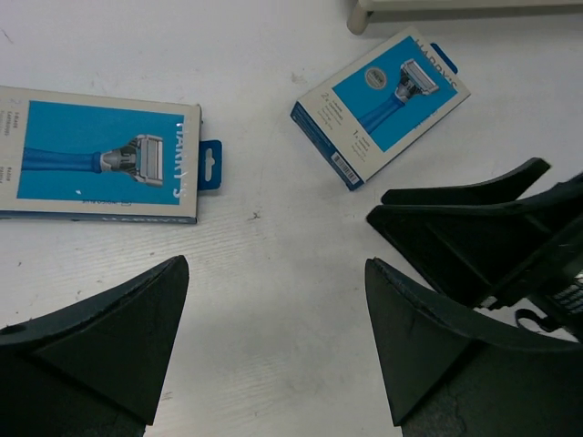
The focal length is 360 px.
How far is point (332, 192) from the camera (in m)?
0.396
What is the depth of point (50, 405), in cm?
6.4
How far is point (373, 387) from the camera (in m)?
0.366
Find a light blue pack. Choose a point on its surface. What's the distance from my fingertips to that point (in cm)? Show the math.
Where the fingertips would meet: pixel (277, 263), depth ≈ 14.9 cm
Light blue pack: pixel (375, 106), depth ≈ 39.0 cm
Forward = object depth − fingertip depth = 39.0 − 14.9 = 24.1 cm
Right of the fingertips ≈ 9.9 cm
Down from the fingertips ≈ -14.3 cm
Distance = √(forward² + right² + down²) = √(24.1² + 9.9² + (-14.3)²) = 29.7 cm
